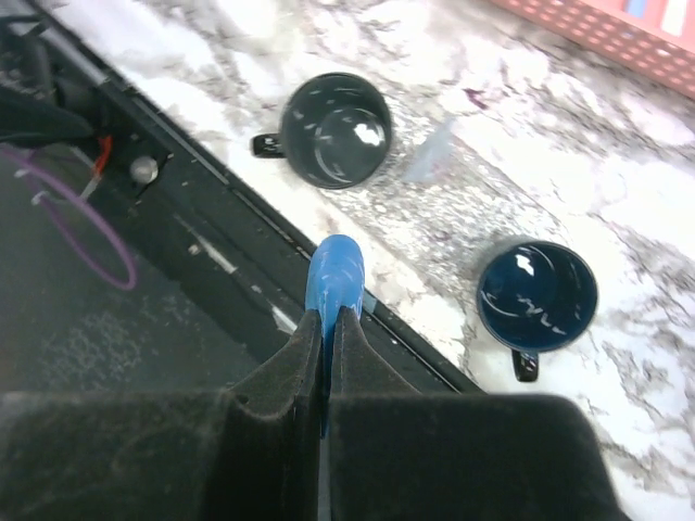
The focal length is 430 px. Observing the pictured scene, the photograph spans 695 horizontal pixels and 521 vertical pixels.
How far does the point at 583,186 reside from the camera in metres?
0.393

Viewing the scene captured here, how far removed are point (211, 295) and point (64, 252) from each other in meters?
0.189

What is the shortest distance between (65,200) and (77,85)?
0.133 metres

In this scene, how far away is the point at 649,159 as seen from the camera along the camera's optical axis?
0.380m

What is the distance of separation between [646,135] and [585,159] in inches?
2.12

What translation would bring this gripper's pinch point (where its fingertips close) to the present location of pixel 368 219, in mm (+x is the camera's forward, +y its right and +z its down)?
(282, 24, -64)

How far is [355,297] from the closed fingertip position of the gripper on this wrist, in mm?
13

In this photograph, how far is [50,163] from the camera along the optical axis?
0.481 m

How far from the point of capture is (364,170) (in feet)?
1.345

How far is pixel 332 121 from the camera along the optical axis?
1.346 feet

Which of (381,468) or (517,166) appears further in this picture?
(517,166)

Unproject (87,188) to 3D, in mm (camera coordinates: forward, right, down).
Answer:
(477, -298, -85)

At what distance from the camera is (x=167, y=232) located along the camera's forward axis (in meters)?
0.468

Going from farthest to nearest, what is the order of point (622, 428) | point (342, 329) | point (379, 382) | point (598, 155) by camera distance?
point (622, 428) > point (598, 155) > point (342, 329) > point (379, 382)

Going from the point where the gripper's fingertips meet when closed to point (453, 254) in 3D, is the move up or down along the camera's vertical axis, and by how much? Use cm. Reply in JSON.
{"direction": "up", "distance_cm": 2.8}

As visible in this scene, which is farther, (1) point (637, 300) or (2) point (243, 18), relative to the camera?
(2) point (243, 18)

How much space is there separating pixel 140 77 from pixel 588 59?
1.460 ft

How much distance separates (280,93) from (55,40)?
264 millimetres

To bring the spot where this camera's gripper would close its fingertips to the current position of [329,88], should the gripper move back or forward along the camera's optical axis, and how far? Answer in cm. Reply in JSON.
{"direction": "forward", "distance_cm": 20.2}

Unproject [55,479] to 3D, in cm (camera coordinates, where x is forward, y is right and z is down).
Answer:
(3.1, -2.1, 1.6)

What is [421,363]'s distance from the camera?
0.444 metres

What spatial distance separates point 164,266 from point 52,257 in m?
0.145

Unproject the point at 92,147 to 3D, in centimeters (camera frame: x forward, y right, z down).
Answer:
(46.7, -28.6, -12.9)

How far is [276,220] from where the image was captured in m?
0.451

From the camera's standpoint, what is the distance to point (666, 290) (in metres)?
0.393

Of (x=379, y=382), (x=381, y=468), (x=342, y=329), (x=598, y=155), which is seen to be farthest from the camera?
(x=598, y=155)

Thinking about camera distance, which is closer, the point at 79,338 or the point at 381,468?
the point at 381,468
